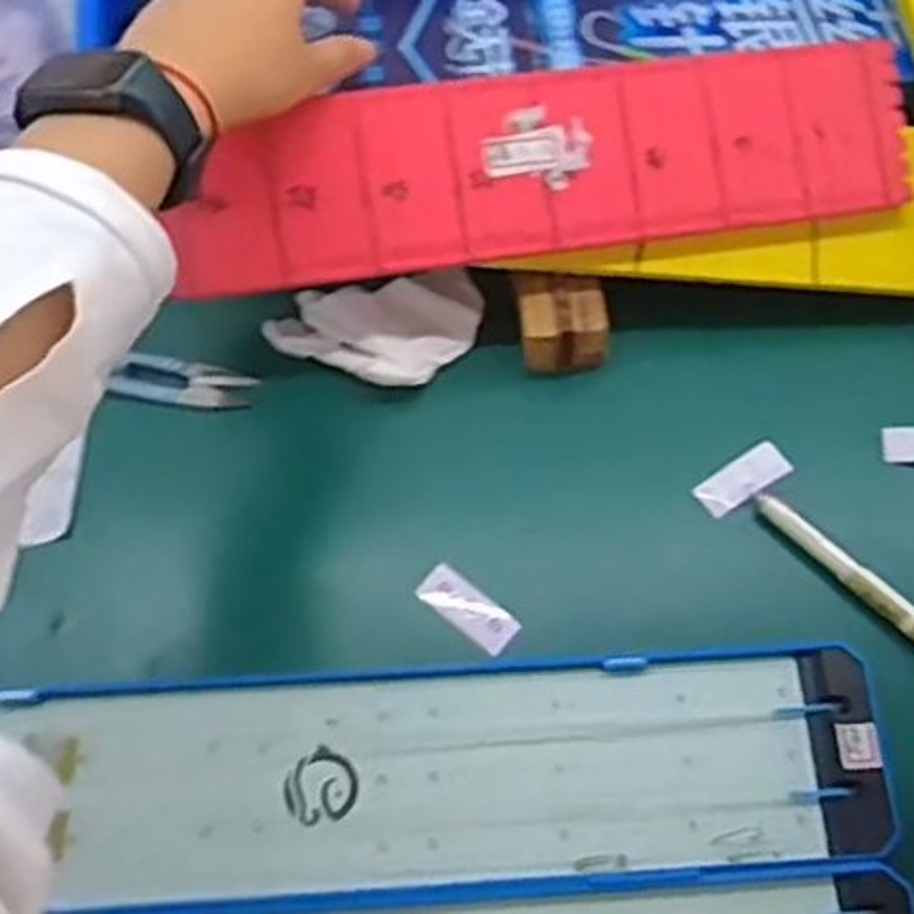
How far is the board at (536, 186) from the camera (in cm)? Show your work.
Edges: (161, 219), (902, 124)
Actual size ≈ 34.3 cm
Apparent size = √((902 - 161)² + (219 - 124)²) = 747 px
Focal length ≈ 1070 px
Distance from the camera = focal length × actual size / apparent size = 1070 × 34.3 / 747 = 49.1 cm
